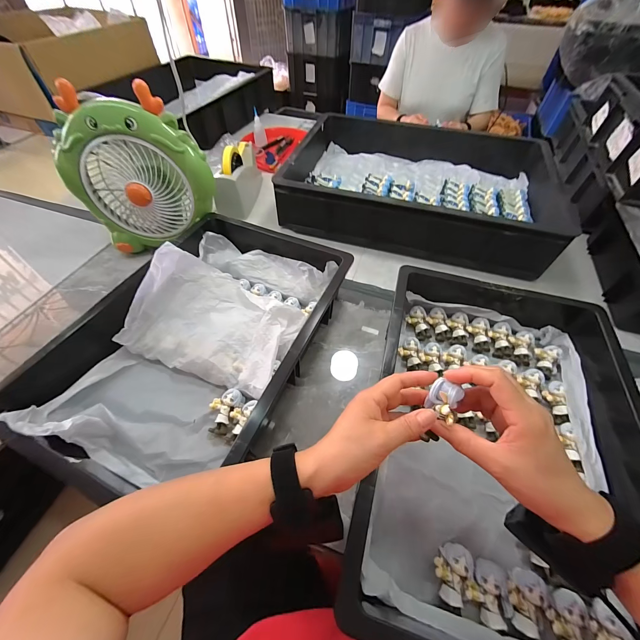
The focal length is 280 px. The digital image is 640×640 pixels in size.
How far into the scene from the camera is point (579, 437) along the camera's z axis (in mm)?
364

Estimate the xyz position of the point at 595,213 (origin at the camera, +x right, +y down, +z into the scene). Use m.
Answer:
(0.612, -0.236, 0.622)

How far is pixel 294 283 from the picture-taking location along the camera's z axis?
516mm

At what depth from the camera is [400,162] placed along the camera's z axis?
81.0 cm

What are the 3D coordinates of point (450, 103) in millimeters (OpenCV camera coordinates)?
(476, -789, 1022)

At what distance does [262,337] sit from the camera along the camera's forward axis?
0.424 metres

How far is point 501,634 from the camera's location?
26.0cm

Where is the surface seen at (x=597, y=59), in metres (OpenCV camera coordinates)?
(1.313, -1.232, 1.327)

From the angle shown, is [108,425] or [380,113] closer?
[108,425]

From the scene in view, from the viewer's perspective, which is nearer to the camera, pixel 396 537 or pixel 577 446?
pixel 396 537

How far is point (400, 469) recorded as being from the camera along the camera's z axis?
0.365 metres

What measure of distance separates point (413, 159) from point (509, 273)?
0.452 meters

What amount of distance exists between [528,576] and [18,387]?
70.2 centimetres

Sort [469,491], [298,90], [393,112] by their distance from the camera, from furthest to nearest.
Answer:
[298,90] > [393,112] > [469,491]

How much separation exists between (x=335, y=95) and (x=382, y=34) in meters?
0.533

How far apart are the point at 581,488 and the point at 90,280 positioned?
82.5 cm

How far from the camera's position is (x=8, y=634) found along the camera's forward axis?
173mm

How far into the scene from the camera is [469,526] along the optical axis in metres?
0.329

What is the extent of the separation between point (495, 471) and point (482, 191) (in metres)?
0.673

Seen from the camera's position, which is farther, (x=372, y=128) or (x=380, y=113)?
(x=380, y=113)

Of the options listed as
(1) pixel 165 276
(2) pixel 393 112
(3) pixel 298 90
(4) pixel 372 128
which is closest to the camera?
(1) pixel 165 276

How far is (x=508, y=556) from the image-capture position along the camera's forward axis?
0.315 meters

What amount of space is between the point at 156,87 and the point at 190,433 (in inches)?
55.14
